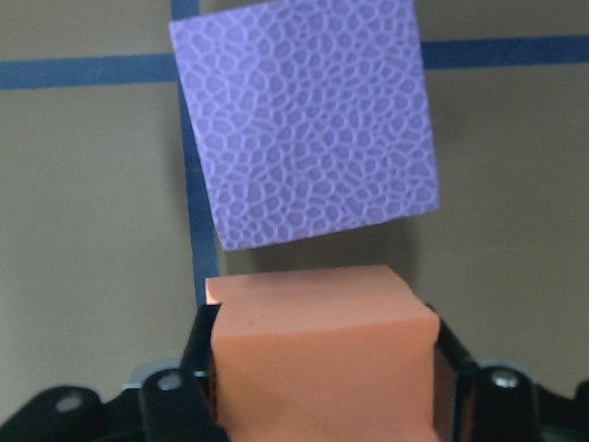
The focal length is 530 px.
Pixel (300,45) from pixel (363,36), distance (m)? The distance is about 0.015 metres.
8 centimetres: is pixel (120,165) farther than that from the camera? yep
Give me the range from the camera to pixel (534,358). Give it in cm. Its depth is about 22.7 centimetres.
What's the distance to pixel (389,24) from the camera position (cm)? Somewhere near 12.5 centimetres.
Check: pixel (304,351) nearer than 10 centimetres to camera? nope
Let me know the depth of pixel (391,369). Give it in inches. Maybe 5.4 inches.
